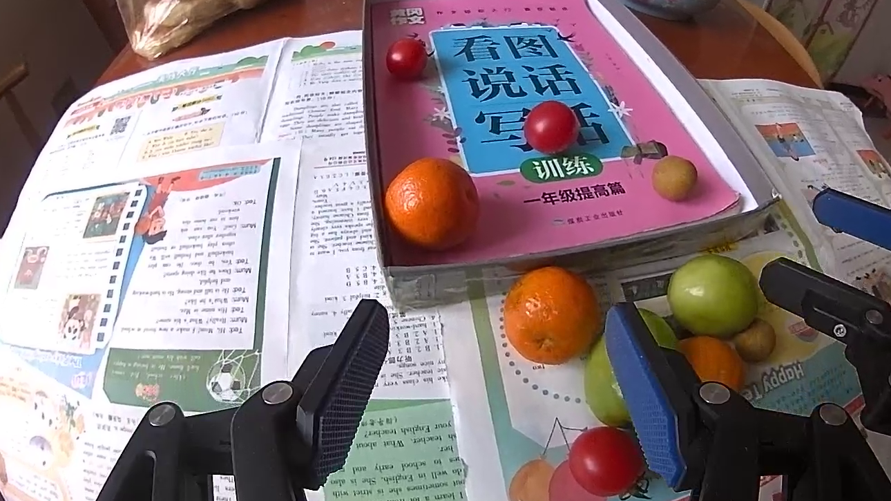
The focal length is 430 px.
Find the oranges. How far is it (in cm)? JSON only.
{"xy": [431, 201], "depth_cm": 17.7}
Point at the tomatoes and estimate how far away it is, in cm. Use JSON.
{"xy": [550, 125], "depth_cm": 23.9}
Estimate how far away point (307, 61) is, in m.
0.312
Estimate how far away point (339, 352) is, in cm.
8.7
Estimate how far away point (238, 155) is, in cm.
24.2
